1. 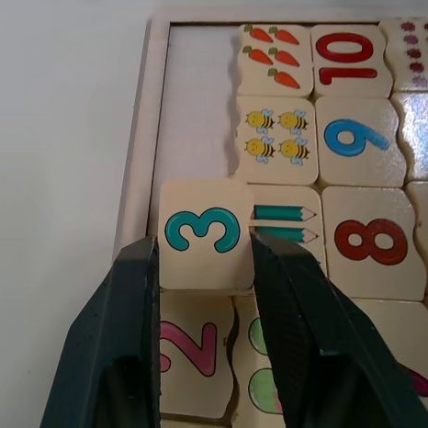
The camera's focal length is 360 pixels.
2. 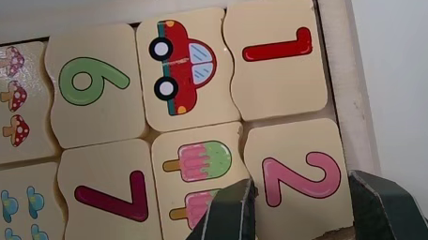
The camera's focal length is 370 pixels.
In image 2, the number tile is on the left.
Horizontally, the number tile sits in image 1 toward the right.
